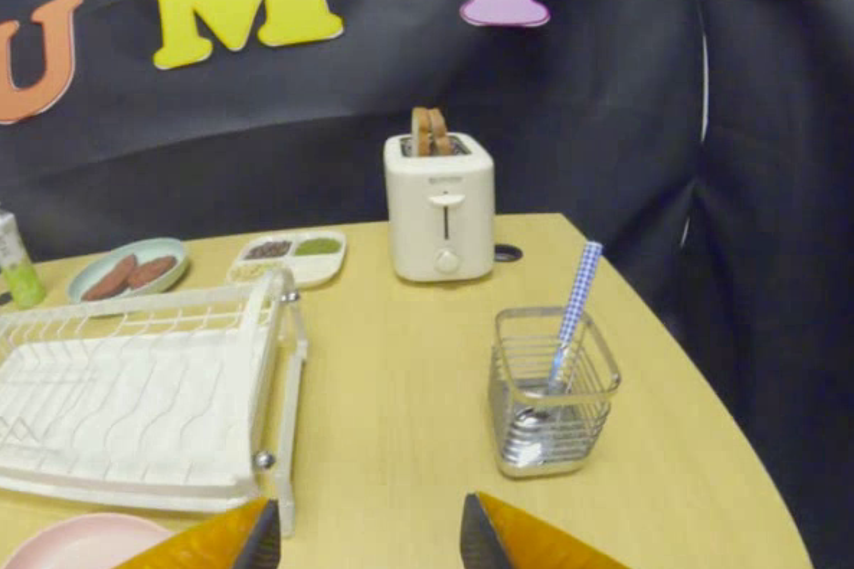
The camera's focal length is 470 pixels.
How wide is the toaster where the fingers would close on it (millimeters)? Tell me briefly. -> Something like 119 mm.
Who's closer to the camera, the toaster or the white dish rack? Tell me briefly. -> the white dish rack
